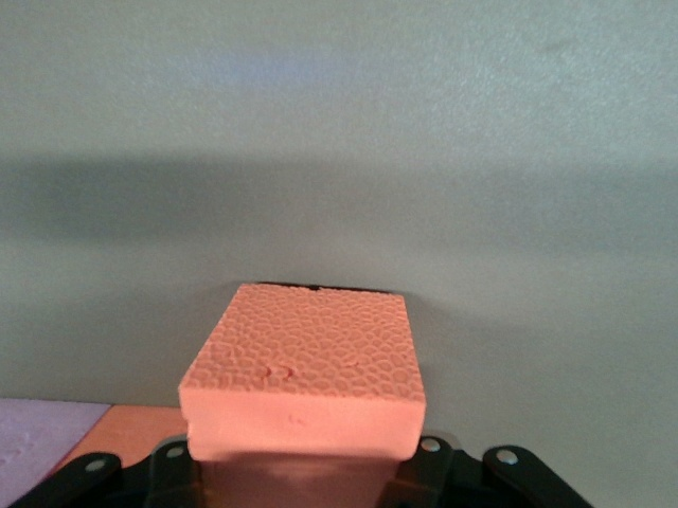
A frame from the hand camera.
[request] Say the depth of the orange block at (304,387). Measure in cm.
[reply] 9.6 cm
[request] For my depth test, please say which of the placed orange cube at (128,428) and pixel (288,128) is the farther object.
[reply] the placed orange cube at (128,428)
